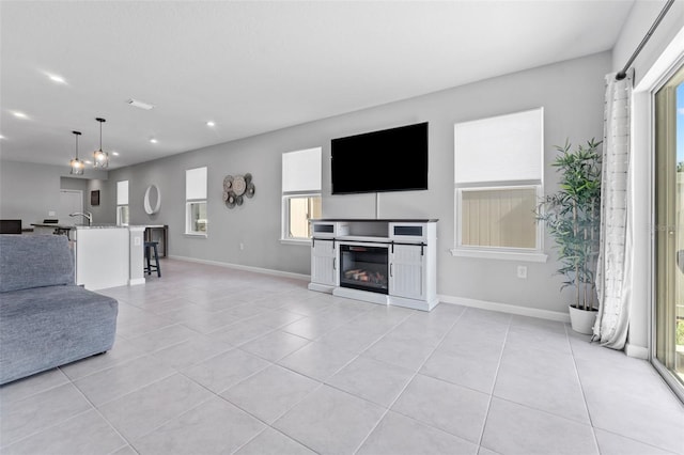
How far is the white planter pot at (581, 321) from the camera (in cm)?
269.1
